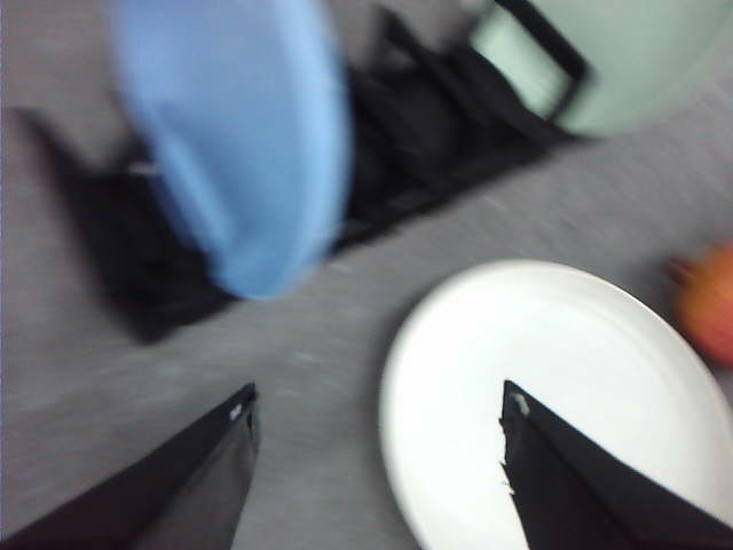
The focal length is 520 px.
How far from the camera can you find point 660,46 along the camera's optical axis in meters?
0.35

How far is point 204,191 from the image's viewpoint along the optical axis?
323 mm

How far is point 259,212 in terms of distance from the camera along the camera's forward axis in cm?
29.8

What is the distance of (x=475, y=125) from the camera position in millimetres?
314

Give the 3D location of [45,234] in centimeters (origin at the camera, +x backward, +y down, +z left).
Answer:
(-33.2, -2.5, 21.3)

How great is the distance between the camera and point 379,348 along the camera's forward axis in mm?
329

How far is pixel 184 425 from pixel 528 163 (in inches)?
11.74

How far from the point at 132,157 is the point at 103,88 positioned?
107 mm

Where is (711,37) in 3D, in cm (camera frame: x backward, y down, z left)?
(-31.9, -14.5, -20.2)

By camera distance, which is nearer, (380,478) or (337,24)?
(380,478)

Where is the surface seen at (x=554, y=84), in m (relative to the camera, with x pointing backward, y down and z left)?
(-0.383, -0.139, -0.127)

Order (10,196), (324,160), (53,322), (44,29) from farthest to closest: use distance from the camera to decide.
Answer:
(44,29) > (10,196) > (53,322) > (324,160)

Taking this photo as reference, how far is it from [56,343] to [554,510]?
0.30 metres

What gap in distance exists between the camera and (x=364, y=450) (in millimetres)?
302

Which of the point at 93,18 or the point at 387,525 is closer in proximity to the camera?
the point at 387,525

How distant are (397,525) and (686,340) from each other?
226 millimetres

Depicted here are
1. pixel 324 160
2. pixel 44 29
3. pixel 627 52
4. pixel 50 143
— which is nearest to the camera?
pixel 324 160

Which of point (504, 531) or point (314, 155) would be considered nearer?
point (314, 155)

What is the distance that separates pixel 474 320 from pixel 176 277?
0.18 meters

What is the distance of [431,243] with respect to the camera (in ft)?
1.20

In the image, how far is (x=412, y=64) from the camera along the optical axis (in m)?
0.35

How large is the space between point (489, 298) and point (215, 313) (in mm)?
173

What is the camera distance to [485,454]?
0.31 m
